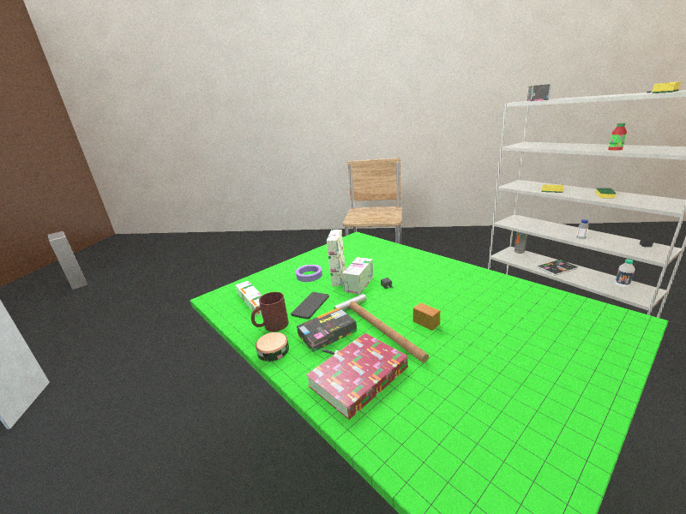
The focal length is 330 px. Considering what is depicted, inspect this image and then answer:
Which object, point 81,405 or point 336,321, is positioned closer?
point 336,321

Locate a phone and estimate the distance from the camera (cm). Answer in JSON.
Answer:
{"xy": [309, 305], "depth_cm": 108.1}

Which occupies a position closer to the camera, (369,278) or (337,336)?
(337,336)

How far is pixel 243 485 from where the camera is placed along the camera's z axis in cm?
125.8

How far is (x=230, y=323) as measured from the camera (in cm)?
104.2

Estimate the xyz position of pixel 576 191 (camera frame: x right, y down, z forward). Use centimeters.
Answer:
(128.1, -36.0, 183.3)

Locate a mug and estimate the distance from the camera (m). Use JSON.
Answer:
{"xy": [272, 312], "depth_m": 0.954}

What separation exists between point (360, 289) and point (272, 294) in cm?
29.7

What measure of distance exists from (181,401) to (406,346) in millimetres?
1357

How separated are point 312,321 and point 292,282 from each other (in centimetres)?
33.2

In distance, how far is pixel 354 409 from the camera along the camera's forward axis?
0.689 metres

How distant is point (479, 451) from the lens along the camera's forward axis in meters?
0.600

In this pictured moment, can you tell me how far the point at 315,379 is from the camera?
2.457 ft

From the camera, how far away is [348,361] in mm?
789

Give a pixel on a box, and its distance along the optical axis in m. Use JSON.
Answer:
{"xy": [336, 257], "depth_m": 1.150}

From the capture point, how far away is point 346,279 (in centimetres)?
113.1

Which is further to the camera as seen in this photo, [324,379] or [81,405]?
[81,405]

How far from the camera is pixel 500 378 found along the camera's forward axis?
0.750 m

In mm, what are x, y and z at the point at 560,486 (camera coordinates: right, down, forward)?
(349, 369, 538)

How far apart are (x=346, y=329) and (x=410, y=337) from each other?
0.176 metres
